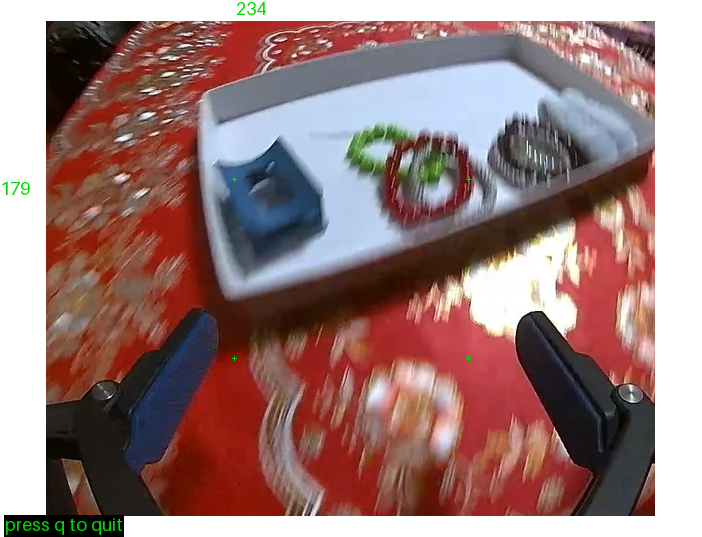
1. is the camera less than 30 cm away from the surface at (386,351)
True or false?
true
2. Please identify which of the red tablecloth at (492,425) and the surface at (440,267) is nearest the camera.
red tablecloth at (492,425)
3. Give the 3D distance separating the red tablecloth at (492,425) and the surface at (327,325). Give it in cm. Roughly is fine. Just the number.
9
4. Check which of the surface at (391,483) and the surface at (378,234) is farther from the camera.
surface at (378,234)
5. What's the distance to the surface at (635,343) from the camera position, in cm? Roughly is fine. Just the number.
16
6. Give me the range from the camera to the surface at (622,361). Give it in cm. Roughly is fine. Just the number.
16
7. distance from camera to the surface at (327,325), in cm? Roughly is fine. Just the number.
19
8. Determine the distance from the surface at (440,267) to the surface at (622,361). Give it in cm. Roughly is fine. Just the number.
12
